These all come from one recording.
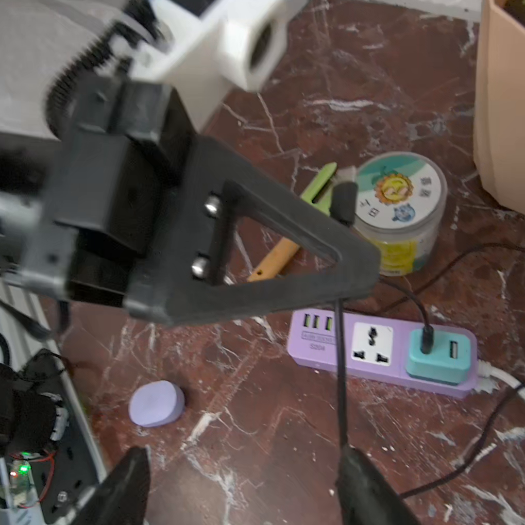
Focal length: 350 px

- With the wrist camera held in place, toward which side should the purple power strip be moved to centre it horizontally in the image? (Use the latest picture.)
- left
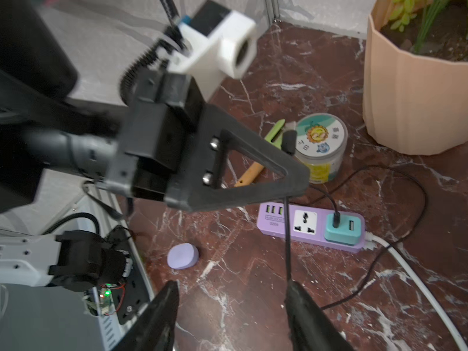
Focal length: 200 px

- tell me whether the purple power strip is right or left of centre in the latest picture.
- right
